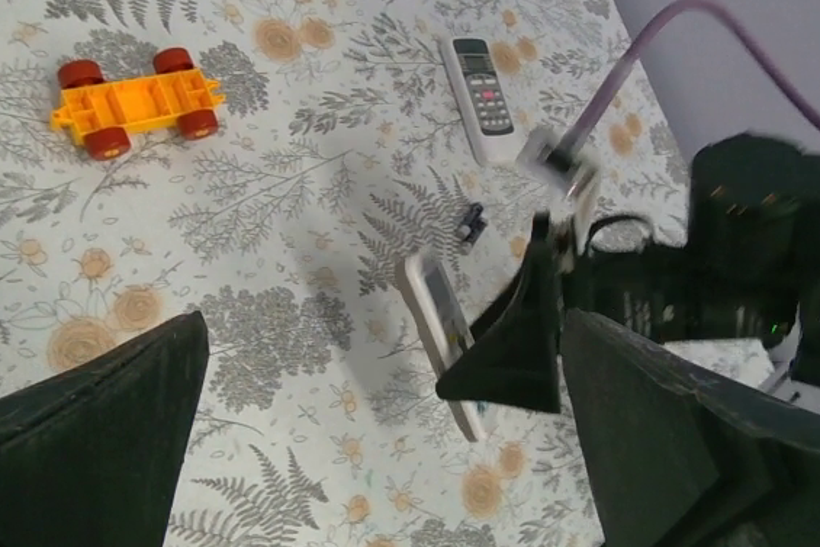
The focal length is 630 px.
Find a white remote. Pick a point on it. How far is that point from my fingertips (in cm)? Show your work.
Where the fingertips would meet: at (385, 326), depth ~ 14.9 cm
White remote: at (466, 51), depth ~ 62.1 cm
Ahead = object depth - fingertip depth = 62.1 - 14.9 = 47.2 cm
Right of the fingertips ~ 7.4 cm
Down from the fingertips ~ -21.4 cm
Straight-line distance = sqrt(ahead**2 + right**2 + down**2) = sqrt(47.2**2 + 7.4**2 + (-21.4)**2) = 52.4 cm
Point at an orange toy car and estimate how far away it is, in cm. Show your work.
Pixel: (145, 103)
Opposite edges: (51, 115), (221, 93)
Size in pixels = sqrt((221 - 51)**2 + (115 - 93)**2) = 171 px
Real size ~ 11.7 cm
Distance from the camera = focal length * real size / size in pixels = 630 * 11.7 / 171 = 43.1 cm
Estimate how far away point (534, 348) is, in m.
0.362
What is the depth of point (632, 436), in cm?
10.9
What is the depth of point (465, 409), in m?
0.434
